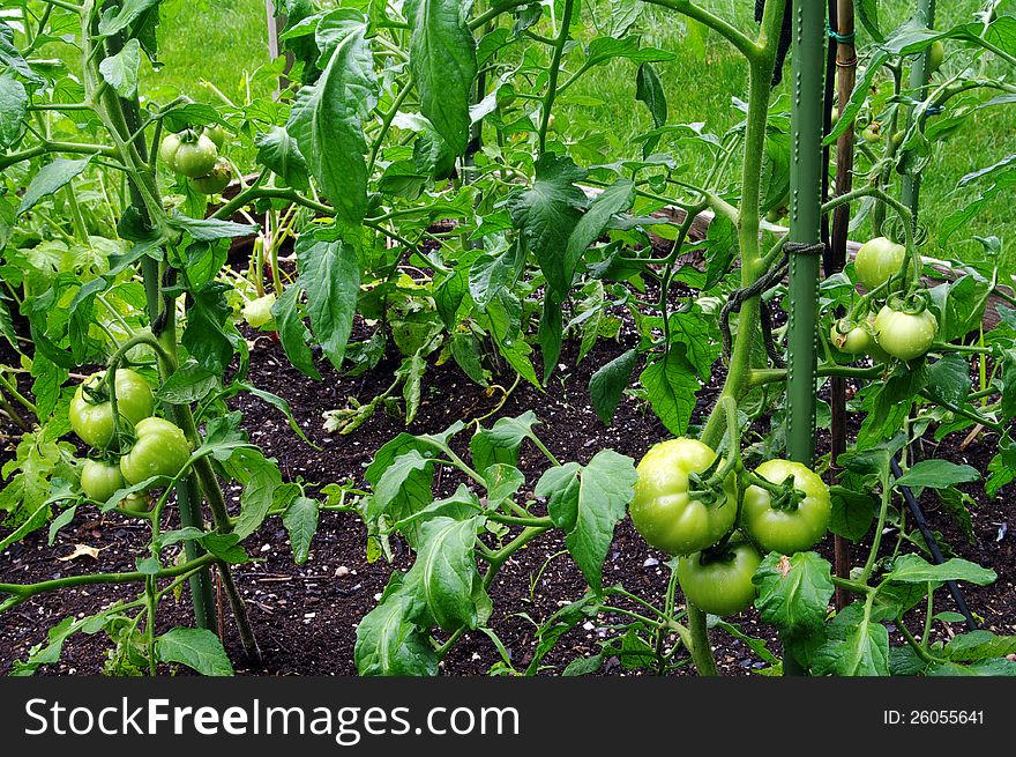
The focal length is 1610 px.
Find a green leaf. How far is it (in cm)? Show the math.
Location: (340, 124)
Endpoints: (337, 216), (349, 31)
Span in the image = sqrt((349 - 337)^2 + (216 - 31)^2) = 185 px
Actual span ≈ 11.9 cm
Depth = focal length * actual span / span in the image = 1610 * 11.9 / 185 = 103.6 cm
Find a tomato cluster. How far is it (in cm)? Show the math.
Location: (725, 518)
Endpoints: (630, 506), (824, 532)
Span in the image = sqrt((824 - 630)^2 + (532 - 506)^2) = 196 px
Actual span ≈ 14.0 cm
Depth = focal length * actual span / span in the image = 1610 * 14.0 / 196 = 115.0 cm
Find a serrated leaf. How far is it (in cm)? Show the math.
Location: (589, 506)
Endpoints: (589, 585), (598, 452)
Span in the image = sqrt((598 - 589)^2 + (585 - 452)^2) = 133 px
Actual span ≈ 9.2 cm
Depth = focal length * actual span / span in the image = 1610 * 9.2 / 133 = 111.4 cm
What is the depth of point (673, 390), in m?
1.44
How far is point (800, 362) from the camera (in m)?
1.23
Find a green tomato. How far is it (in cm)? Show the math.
Location: (677, 502)
Endpoints: (664, 442), (695, 551)
Span in the image = sqrt((695 - 664)^2 + (551 - 442)^2) = 113 px
Actual span ≈ 8.1 cm
Depth = focal length * actual span / span in the image = 1610 * 8.1 / 113 = 115.4 cm
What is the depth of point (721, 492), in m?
1.13
